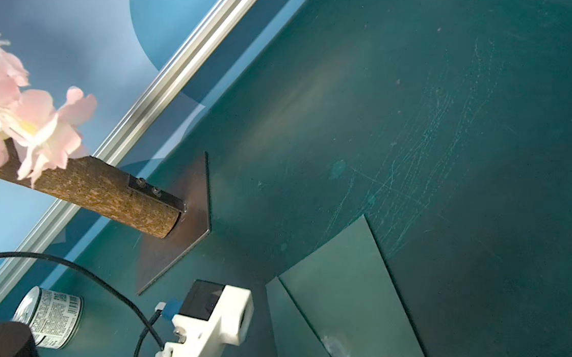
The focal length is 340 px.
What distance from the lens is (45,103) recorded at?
0.633ft

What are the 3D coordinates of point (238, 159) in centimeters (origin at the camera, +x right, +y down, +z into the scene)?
(-5.8, -2.3, 45.2)

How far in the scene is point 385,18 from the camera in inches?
14.98

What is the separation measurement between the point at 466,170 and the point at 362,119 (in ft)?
0.397

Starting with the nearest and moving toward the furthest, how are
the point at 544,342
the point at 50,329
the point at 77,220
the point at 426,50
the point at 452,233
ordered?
the point at 544,342, the point at 452,233, the point at 426,50, the point at 50,329, the point at 77,220

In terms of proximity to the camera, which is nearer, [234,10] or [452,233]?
[452,233]

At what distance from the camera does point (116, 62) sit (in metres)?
0.599

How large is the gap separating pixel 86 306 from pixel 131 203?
0.685ft

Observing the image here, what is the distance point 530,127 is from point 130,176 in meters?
0.440

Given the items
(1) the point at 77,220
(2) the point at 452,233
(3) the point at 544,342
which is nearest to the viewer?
(3) the point at 544,342

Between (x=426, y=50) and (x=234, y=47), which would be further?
(x=234, y=47)

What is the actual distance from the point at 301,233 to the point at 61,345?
45.5 centimetres

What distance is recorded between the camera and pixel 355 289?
9.97 inches

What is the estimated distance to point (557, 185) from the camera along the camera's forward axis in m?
0.193

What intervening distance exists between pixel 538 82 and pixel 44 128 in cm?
30.9

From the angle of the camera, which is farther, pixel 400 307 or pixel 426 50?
pixel 426 50

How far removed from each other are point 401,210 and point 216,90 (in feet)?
1.457

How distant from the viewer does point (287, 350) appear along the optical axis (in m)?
0.270

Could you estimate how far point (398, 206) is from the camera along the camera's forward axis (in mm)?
262

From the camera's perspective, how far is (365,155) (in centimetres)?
30.8

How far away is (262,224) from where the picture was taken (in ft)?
1.183

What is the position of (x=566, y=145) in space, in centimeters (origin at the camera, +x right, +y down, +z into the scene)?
(17.8, -2.0, 19.9)

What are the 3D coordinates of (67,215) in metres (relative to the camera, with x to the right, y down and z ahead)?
(-0.380, 0.062, 0.649)
